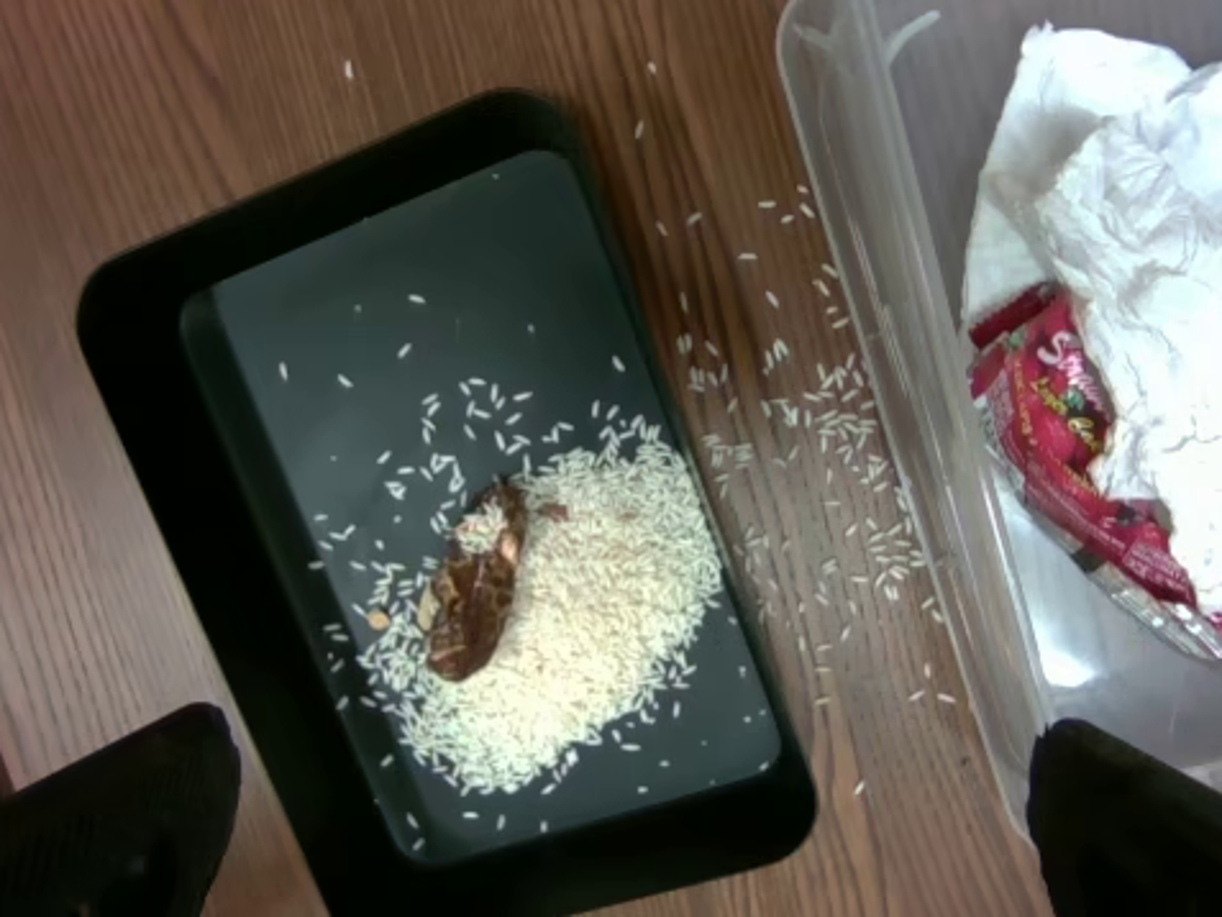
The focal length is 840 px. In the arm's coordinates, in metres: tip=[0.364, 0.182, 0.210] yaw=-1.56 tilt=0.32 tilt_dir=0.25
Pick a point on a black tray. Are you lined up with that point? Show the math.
Black tray: pixel (457, 216)
Where the gripper would land: (682, 469)
Gap right in the image ~ -0.083 m
Gap up in the image ~ 0.090 m
Image right, in the arm's axes = (cos(yaw), sin(yaw)) = (cos(-1.56), sin(-1.56)) = (0.011, -1.000)
Image up, in the arm's axes = (-sin(yaw), cos(yaw)) = (1.000, 0.011)
Move = gap right * image right + gap up * image up = -0.083 * (0.011, -1.000) + 0.090 * (1.000, 0.011) = (0.089, 0.084) m
New position = tip + move = (0.364, 0.182) + (0.089, 0.084) = (0.453, 0.266) m
Distance to move = sqrt(0.089**2 + 0.084**2) = 0.122 m
Lined up (within 0.02 m)? 0.122 >= 0.02, so no
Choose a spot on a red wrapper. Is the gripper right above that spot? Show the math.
Red wrapper: pixel (1036, 388)
Where the gripper would land: (682, 469)
Gap right in the image ~ 0.113 m
Gap up in the image ~ 0.033 m
Image right, in the arm's axes = (cos(yaw), sin(yaw)) = (cos(-1.56), sin(-1.56)) = (0.011, -1.000)
Image up, in the arm's axes = (-sin(yaw), cos(yaw)) = (1.000, 0.011)
Move = gap right * image right + gap up * image up = 0.113 * (0.011, -1.000) + 0.033 * (1.000, 0.011) = (0.034, -0.113) m
New position = tip + move = (0.364, 0.182) + (0.034, -0.113) = (0.398, 0.069) m
Distance to move = sqrt(0.034**2 + (-0.113)**2) = 0.118 m
Lined up (within 0.02 m)? 0.118 >= 0.02, so no
